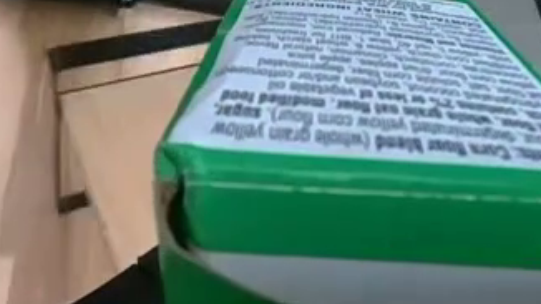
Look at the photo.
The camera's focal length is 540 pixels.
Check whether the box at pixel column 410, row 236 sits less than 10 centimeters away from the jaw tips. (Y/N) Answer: Y
